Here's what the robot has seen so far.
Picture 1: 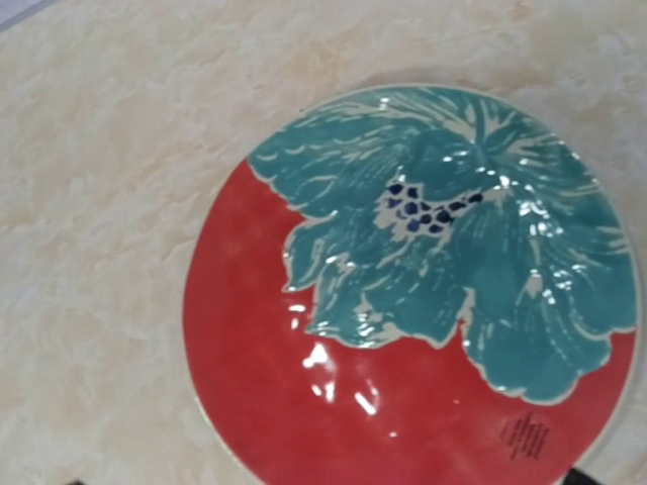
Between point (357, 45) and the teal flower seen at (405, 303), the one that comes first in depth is the teal flower seen at (405, 303).
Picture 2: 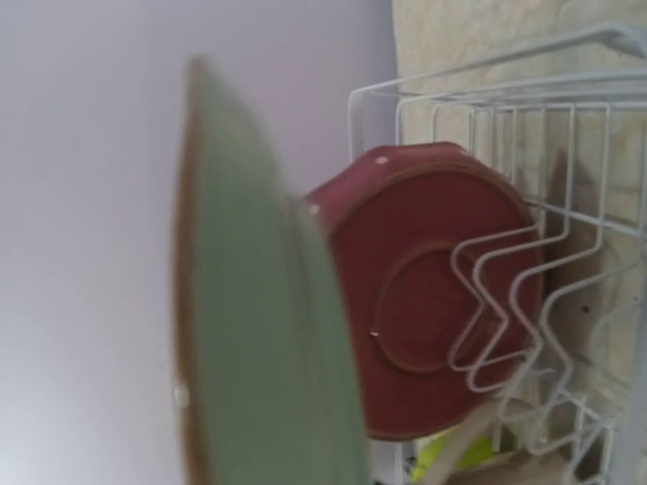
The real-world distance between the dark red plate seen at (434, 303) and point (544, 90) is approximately 7 in.
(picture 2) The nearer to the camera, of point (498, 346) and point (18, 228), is point (498, 346).
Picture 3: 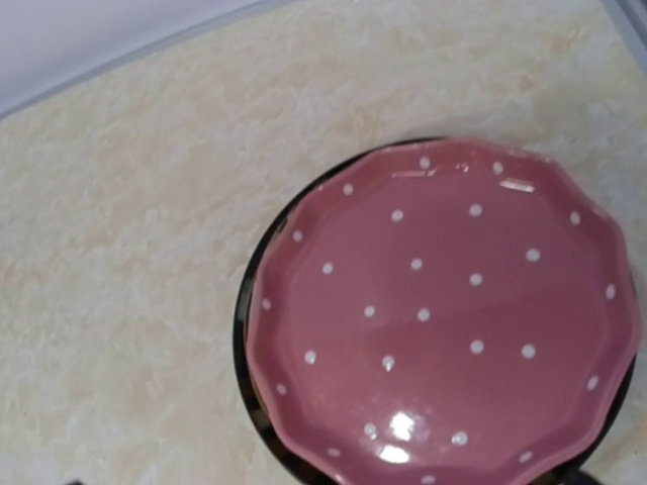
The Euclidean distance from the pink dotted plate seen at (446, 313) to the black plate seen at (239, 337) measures 5 in.
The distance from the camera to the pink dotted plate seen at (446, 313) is 10 in.
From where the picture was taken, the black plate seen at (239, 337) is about 12 in away.
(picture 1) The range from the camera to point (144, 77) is 14 in.
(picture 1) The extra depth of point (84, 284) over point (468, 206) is 3 in.
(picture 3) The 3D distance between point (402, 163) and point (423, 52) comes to 6 in.
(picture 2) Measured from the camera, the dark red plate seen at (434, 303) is 12 in away.
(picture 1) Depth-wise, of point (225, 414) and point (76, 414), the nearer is point (225, 414).
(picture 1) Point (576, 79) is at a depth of 10 in.
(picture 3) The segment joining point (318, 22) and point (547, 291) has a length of 13 in.
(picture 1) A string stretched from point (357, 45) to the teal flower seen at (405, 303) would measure 6 in.
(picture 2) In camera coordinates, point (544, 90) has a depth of 13 in.
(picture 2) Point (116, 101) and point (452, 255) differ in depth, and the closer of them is point (452, 255).
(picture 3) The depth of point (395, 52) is 16 in.
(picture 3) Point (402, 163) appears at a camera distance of 12 in.
